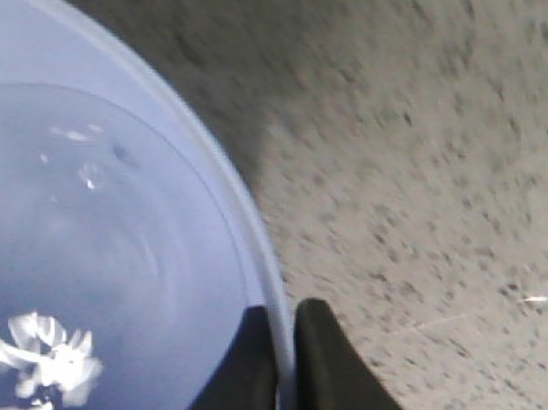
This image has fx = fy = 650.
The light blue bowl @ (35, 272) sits 15.9 centimetres from the camera.
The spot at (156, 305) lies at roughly 15.7 centimetres from the camera.
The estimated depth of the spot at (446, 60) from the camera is 17.8 centimetres.
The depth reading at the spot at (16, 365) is 15.9 centimetres.
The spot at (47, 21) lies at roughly 12.4 centimetres from the camera.
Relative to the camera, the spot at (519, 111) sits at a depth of 17.7 centimetres.
